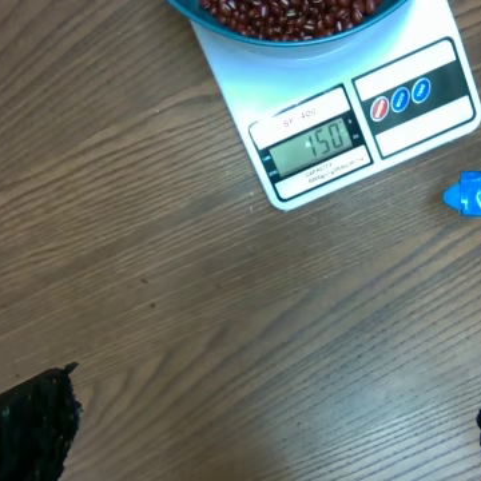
Query: Side offset from my fingertips to the display seen at (324,140)? Answer in inches.
Result: For the display seen at (324,140): 0.9in to the right.
Query: Is the white scale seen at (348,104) beyond where the jaws end up after a 20in advance along their pointing direction?
Result: nope
Query: what correction lines the end effector up with the white scale? horizontal and vertical
Answer in inches.
Result: Move 1.5in to the right and 1.1in up to align with the white scale.
